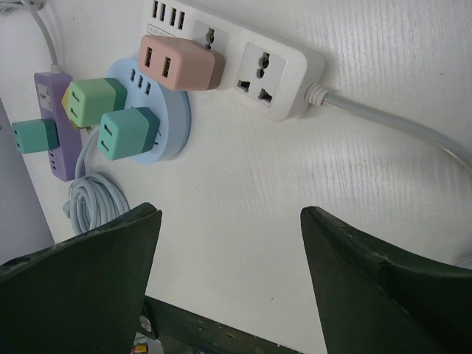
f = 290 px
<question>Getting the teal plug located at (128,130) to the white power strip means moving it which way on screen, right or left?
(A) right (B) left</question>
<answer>(A)</answer>
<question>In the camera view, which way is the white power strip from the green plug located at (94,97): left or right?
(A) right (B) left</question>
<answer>(A)</answer>
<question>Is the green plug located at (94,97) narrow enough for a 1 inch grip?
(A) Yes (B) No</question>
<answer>(B)</answer>
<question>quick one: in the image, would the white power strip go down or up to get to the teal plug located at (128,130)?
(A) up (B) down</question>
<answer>(B)</answer>
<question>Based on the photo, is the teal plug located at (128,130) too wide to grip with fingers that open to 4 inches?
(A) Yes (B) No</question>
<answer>(B)</answer>
